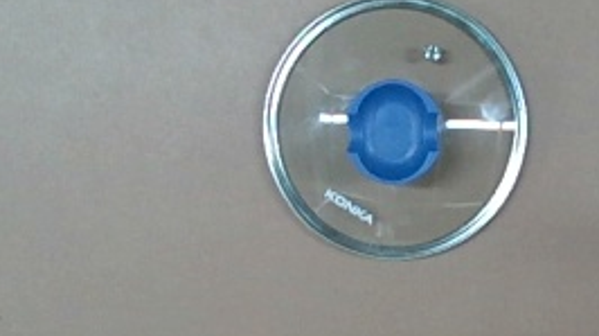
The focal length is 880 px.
Question: After the wrist spins the camera 180 degrees about its viewing axis, where does the blue knob appear, left or right?
Answer: left

Question: Say the blue knob is blown rightward. Does it drift toward the middle or the edge of the image?
Answer: the edge

